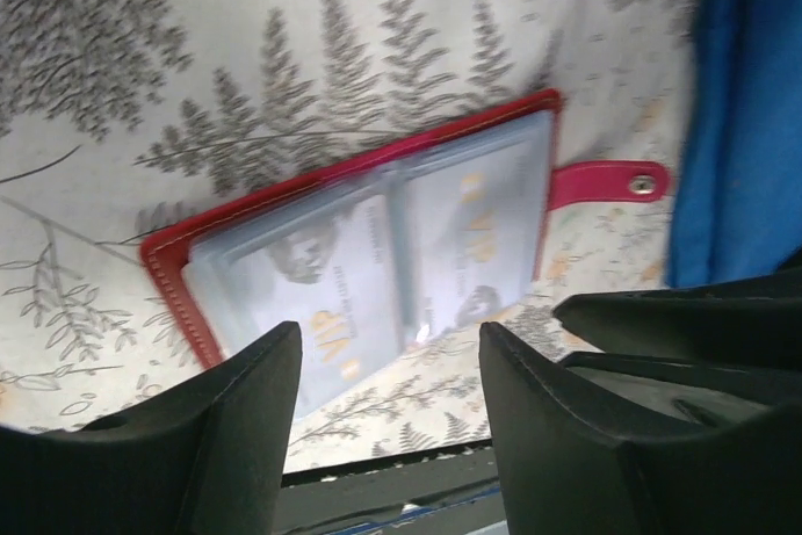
Horizontally in the frame, is the blue cloth @ (788, 137) to the right or left of the hand?
1. right
2. left
1
Measured against the small red folding card holder @ (586, 181), does the blue cloth @ (788, 137) sit left or right in the frame?
1. left
2. right
2
